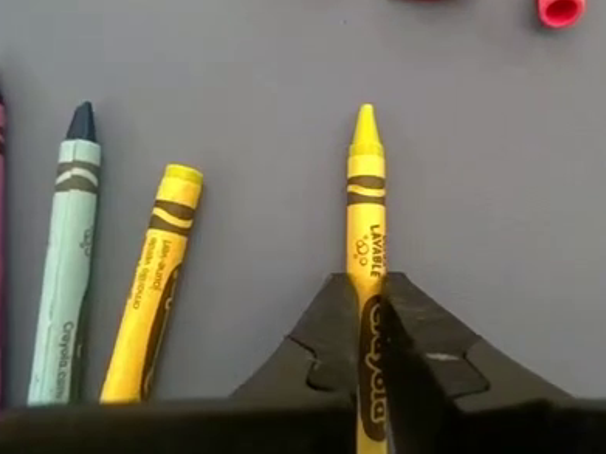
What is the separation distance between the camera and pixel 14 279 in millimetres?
110

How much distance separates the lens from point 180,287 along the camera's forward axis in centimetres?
11.1

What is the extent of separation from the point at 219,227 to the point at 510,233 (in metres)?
0.07

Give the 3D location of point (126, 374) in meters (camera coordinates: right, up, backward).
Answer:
(-0.035, -0.029, -0.101)

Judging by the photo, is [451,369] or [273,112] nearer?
[451,369]

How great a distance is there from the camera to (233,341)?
110 mm

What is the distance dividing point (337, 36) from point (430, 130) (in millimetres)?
33

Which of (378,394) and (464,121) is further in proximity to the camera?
(464,121)

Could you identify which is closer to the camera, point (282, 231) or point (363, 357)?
point (363, 357)

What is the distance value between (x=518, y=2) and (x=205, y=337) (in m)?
0.11

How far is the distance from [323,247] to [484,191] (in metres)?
0.04

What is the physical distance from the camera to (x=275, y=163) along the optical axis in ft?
0.38

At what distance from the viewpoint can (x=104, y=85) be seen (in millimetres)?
118

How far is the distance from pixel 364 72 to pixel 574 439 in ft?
0.34

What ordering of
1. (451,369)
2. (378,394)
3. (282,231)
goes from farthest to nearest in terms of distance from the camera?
(282,231), (378,394), (451,369)

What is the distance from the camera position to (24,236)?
0.366 feet

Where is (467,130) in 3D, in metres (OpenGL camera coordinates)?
(0.040, 0.023, -0.120)

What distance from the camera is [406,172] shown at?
0.12 metres

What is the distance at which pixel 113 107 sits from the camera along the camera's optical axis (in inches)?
4.62

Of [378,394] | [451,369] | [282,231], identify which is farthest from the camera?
[282,231]

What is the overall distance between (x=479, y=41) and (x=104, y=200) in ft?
0.32

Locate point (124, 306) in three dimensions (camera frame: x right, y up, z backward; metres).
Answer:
(-0.038, -0.017, -0.110)

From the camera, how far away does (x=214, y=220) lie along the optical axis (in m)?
0.11
